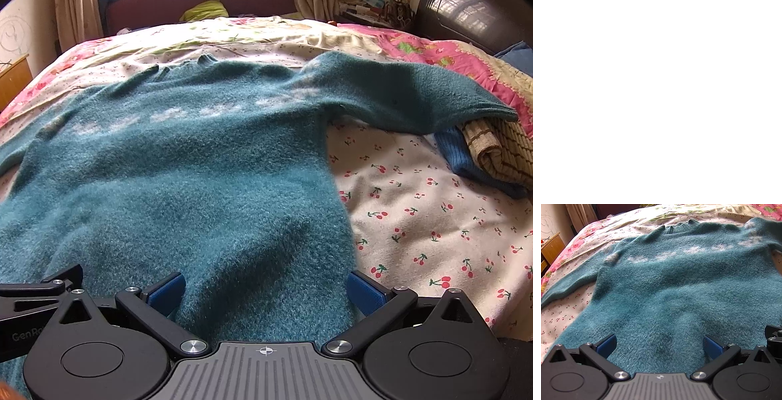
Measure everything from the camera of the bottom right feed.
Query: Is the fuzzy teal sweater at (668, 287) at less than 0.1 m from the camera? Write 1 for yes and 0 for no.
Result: 0
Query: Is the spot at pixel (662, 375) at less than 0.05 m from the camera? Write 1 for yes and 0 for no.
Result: 0
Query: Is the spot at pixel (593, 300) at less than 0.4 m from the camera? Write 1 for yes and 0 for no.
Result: 1
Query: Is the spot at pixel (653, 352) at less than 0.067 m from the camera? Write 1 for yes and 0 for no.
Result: 0
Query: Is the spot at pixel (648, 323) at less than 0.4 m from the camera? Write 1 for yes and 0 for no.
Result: 1
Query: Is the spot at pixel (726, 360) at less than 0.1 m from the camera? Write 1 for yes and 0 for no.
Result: 1
